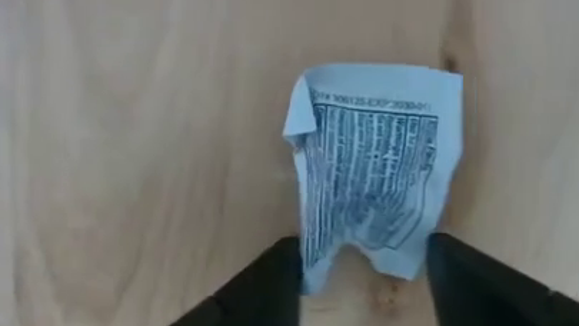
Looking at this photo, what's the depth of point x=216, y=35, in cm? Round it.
9 centimeters
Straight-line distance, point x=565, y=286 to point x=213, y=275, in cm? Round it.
8 centimeters
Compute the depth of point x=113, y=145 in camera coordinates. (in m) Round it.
0.10 meters
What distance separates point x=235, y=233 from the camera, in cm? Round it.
10 centimeters
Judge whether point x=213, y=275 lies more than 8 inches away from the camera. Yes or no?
no
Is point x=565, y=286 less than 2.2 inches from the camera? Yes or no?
no
